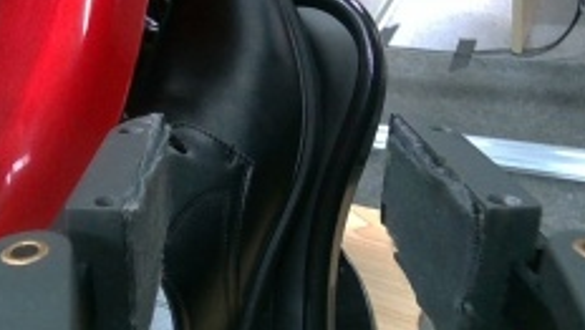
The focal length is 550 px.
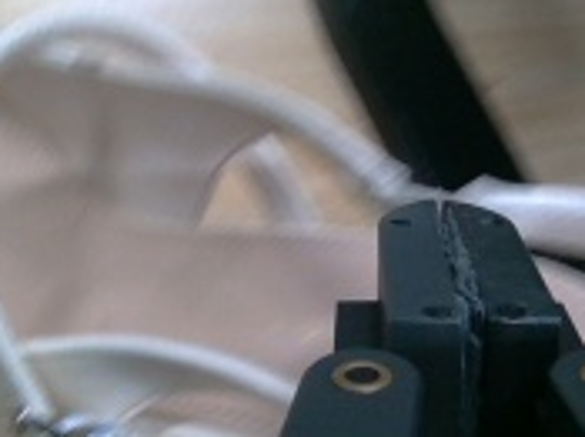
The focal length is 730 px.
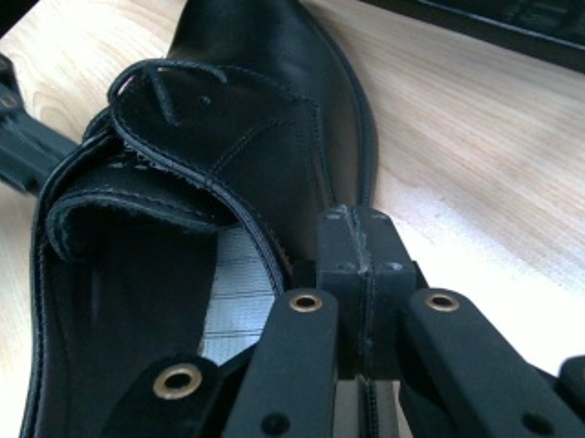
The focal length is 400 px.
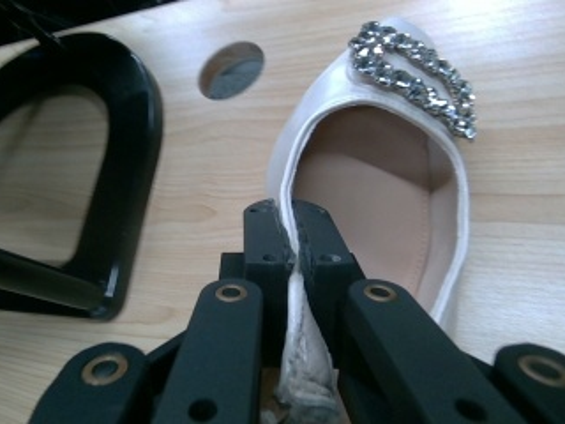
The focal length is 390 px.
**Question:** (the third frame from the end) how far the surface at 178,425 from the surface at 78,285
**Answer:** The distance is about 4.3 cm.

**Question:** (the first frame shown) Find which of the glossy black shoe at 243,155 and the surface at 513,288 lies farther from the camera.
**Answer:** the glossy black shoe at 243,155

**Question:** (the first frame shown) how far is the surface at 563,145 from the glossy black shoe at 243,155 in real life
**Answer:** Close to 122.7 cm.

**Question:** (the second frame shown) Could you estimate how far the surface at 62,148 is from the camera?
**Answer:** 18.1 cm or so.

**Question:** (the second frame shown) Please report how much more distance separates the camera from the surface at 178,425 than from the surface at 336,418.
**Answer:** Approximately 9.0 cm.

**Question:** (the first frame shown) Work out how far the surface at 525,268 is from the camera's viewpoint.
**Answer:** I'd say 7.6 cm.

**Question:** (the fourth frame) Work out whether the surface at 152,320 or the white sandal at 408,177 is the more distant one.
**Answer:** I think the surface at 152,320.

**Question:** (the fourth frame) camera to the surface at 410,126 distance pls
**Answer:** Roughly 15.5 cm from the viewpoint.

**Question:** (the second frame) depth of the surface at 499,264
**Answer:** I'd say 9.4 cm.

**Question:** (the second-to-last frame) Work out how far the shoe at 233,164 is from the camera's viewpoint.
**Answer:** The depth is 10.5 cm.

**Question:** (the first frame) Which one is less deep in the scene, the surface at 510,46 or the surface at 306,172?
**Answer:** Closer: the surface at 306,172

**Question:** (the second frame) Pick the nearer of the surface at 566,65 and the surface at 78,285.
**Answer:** It's the surface at 78,285.

